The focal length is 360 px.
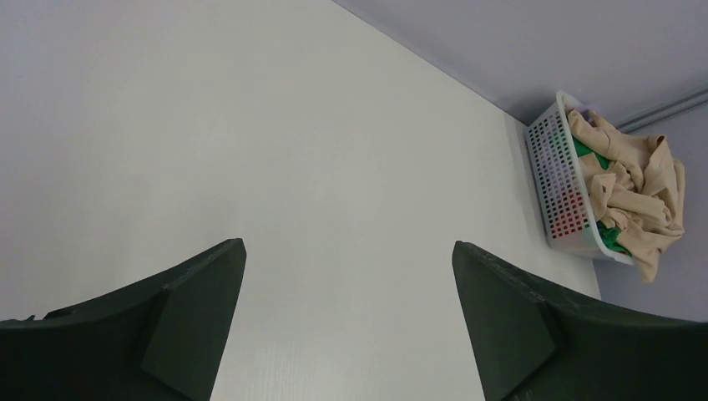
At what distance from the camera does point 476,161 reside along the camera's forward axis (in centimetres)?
65.3

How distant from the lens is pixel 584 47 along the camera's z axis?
65.7 centimetres

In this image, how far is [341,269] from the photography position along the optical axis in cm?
41.1

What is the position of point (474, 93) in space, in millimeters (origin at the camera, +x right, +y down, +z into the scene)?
(246, -218, 731)

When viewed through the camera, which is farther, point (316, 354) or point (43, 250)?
point (316, 354)

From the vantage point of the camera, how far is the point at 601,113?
83.3 centimetres

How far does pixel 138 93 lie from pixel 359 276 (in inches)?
11.73

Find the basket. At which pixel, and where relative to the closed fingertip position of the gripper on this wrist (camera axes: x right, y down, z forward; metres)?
(555,179), offset (0.400, -0.062, 0.555)

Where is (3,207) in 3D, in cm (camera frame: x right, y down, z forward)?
(-25.6, 0.5, 26.1)

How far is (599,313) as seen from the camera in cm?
7.1

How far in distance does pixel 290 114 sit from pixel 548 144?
1.824 ft

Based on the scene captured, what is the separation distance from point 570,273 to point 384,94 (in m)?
0.528

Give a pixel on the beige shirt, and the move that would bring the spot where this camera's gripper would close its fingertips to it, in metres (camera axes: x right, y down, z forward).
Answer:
(635,188), offset (0.536, -0.043, 0.525)

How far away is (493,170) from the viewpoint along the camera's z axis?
2.229 feet

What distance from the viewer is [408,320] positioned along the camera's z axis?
444mm

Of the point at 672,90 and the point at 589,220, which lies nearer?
the point at 589,220

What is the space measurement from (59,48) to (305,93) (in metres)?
0.248

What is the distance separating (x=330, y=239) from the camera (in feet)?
1.364

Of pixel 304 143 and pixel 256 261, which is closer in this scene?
pixel 256 261
